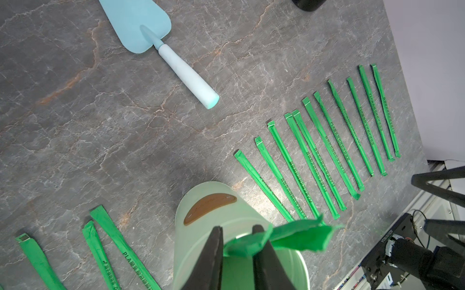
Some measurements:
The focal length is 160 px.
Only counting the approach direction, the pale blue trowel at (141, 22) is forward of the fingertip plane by 21 cm.
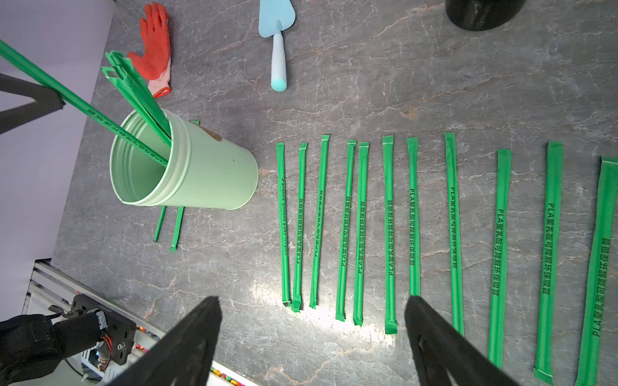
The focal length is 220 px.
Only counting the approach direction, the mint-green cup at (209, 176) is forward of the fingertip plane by 19 cm.
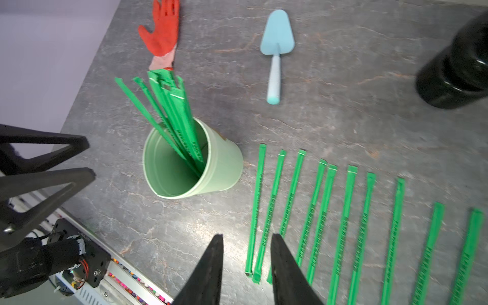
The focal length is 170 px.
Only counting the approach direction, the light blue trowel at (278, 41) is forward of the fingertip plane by 38 cm.
